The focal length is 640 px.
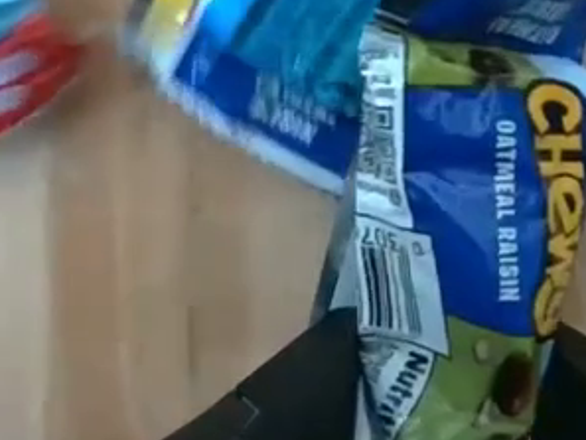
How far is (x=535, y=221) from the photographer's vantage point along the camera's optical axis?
7.2 centimetres

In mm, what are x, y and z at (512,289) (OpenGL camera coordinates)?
(26, -8, -74)

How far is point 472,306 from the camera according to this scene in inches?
3.00

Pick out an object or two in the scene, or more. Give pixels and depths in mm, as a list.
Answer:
- blue-and-green bar (502, 220): 73 mm

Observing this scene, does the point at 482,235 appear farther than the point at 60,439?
No

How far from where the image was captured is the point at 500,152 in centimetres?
7.1

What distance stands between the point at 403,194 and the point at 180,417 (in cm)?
6.3

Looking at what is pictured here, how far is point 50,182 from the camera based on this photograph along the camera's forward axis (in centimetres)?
10.4

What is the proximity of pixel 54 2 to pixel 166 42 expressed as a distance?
1.7 cm

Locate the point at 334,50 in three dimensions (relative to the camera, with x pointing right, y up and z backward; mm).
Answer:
(6, 23, -87)

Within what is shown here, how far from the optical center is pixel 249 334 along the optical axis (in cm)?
10.9

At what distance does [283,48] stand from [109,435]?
75 millimetres

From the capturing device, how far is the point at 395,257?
0.079 meters

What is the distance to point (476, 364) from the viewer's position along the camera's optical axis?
78mm

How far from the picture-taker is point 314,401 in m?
0.073

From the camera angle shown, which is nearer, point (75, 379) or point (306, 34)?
point (306, 34)
